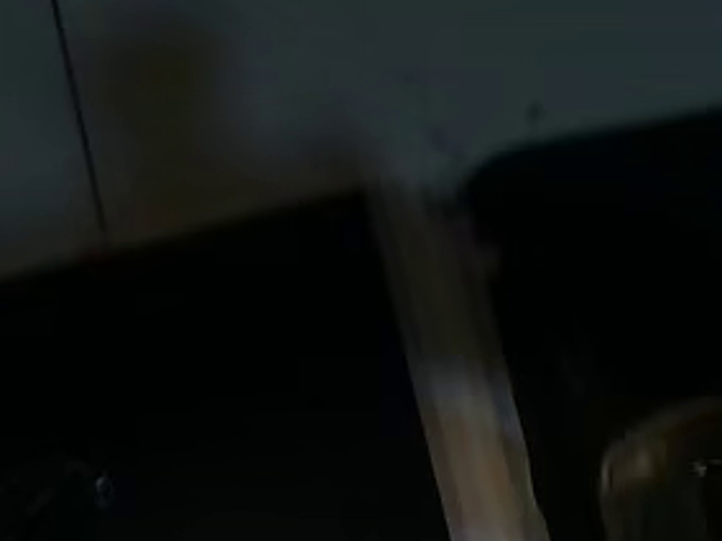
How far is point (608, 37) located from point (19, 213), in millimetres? 398 millimetres
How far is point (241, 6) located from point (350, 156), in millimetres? 122 millimetres
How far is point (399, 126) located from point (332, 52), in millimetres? 64 millimetres
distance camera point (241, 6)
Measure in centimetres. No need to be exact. 68 centimetres
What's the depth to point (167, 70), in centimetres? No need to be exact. 69 centimetres
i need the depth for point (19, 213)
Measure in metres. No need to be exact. 0.69 metres
